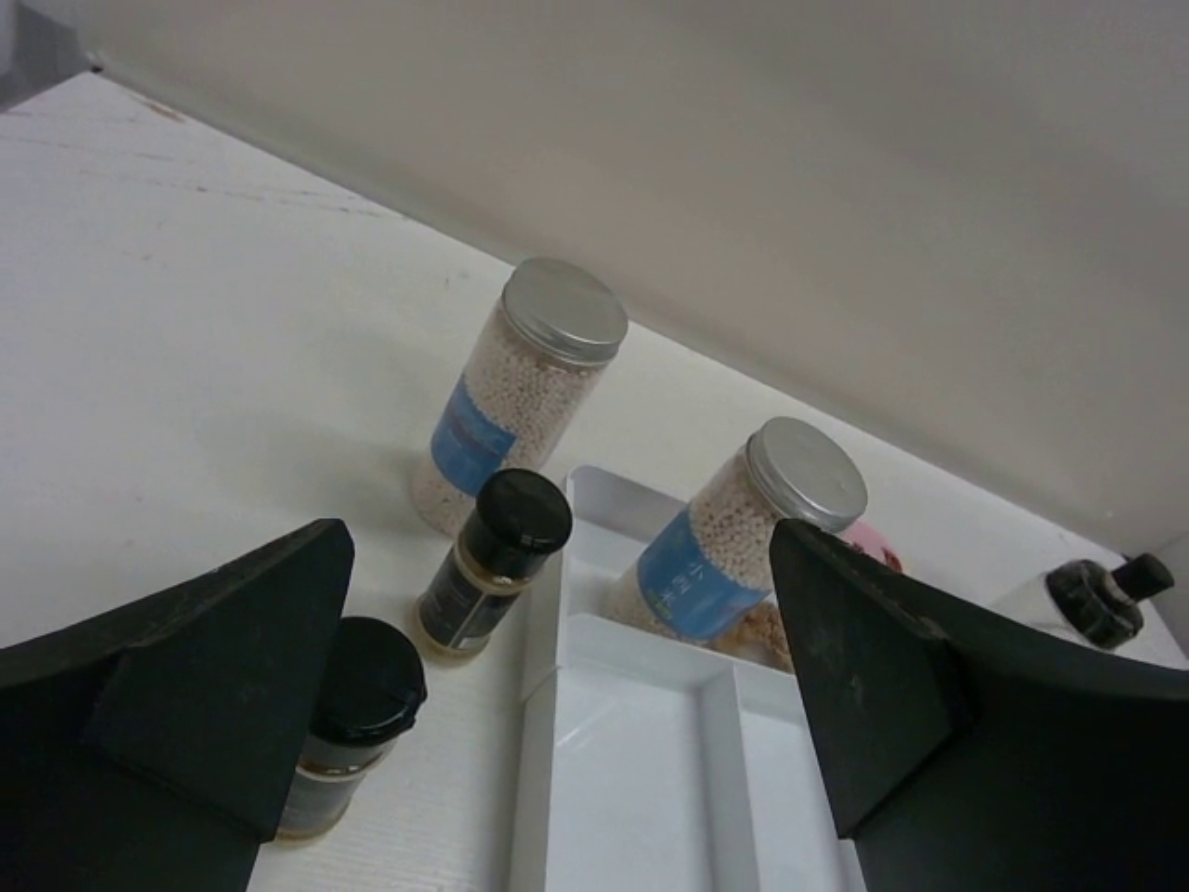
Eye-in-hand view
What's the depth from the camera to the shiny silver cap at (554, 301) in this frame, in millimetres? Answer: 313
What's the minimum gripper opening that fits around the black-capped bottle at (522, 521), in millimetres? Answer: 34
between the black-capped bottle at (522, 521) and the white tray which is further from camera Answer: white tray
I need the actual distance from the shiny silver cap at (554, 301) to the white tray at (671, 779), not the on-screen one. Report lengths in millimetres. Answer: 236
